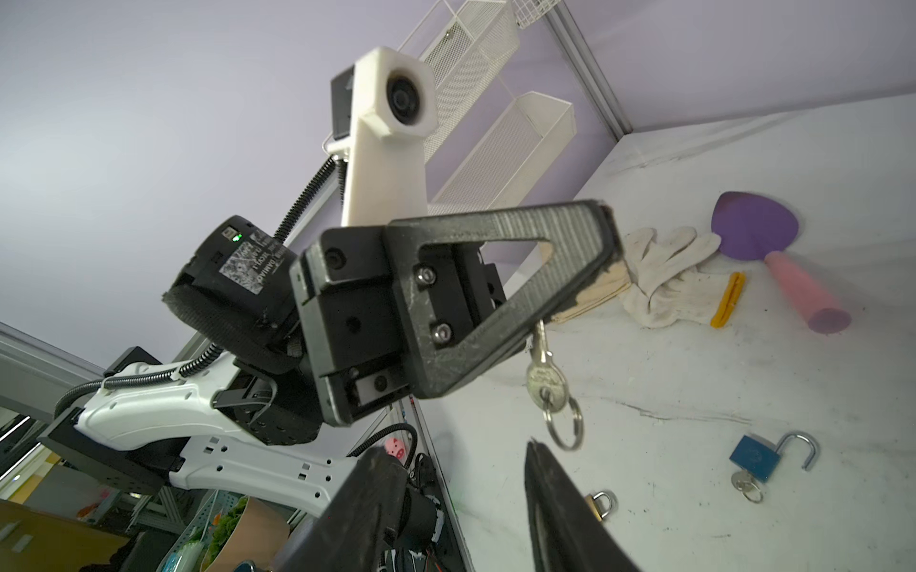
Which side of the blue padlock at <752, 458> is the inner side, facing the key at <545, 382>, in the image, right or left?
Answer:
Left
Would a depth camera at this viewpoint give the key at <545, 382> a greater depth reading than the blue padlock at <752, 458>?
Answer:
No
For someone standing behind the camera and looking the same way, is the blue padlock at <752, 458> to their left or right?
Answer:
Right
